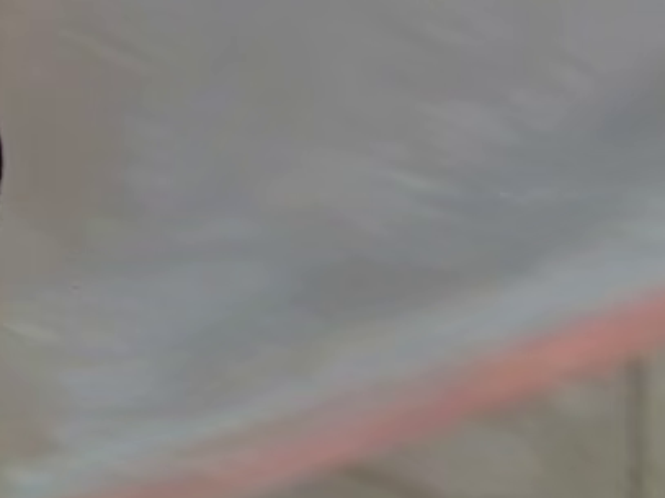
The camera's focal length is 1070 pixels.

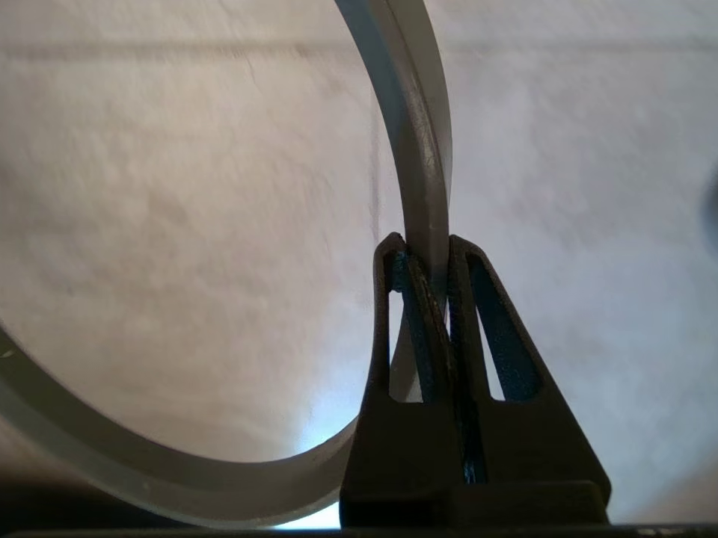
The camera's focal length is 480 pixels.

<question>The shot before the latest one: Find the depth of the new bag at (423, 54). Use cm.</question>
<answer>Close to 22.6 cm.</answer>
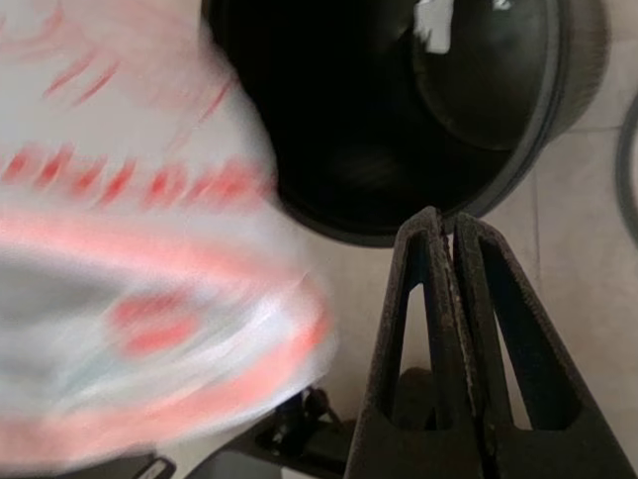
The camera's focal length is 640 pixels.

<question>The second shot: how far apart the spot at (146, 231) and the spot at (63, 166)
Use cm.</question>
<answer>The distance is about 5.2 cm.</answer>
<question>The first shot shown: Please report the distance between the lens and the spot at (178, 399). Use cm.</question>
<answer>Estimated at 29.0 cm.</answer>
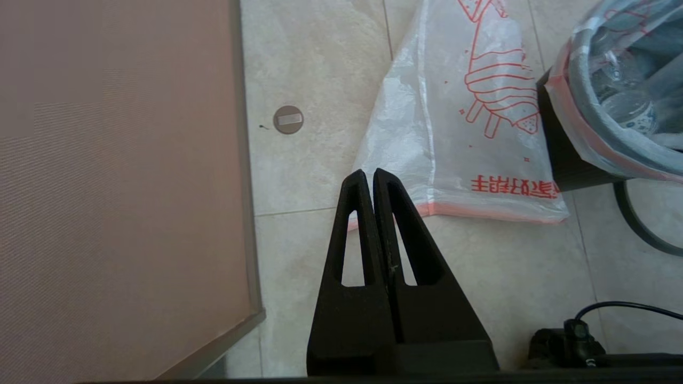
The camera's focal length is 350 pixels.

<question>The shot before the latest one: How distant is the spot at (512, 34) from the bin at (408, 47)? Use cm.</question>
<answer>About 11.0 cm.</answer>
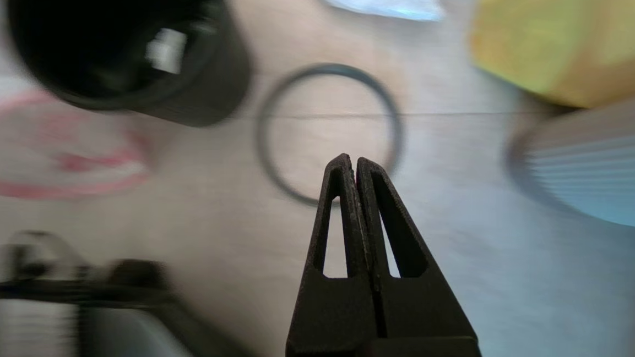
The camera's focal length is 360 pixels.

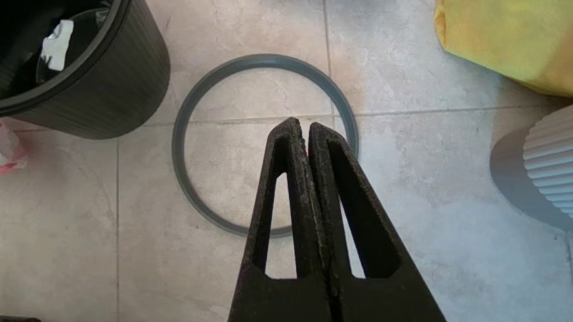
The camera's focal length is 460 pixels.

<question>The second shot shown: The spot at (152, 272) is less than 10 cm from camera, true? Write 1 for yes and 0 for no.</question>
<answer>0</answer>
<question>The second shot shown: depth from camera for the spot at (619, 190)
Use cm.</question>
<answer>Roughly 28.9 cm from the viewpoint.</answer>
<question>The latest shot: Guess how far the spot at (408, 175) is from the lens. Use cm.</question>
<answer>63.1 cm from the camera.</answer>
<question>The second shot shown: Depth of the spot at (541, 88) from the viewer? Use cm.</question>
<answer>The spot at (541, 88) sits about 24.2 cm away.</answer>
